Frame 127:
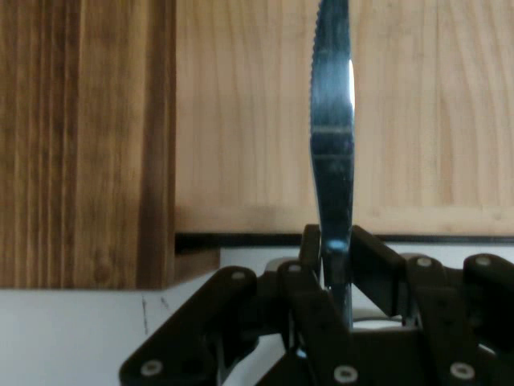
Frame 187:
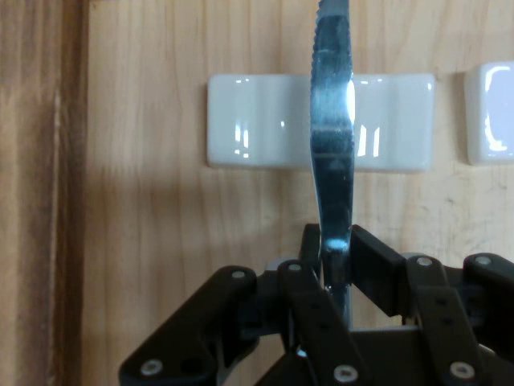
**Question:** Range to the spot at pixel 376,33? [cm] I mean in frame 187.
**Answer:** 23.8cm

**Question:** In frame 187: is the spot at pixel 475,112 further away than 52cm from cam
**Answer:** No

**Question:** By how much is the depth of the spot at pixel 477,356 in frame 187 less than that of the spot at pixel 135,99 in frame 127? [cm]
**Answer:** 16.2cm

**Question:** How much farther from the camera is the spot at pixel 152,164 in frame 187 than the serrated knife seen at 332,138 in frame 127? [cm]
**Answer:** 10.0cm

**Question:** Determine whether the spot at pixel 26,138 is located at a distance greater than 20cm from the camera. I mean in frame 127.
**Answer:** Yes

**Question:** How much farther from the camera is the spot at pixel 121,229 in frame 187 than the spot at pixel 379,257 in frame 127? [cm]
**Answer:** 8.7cm

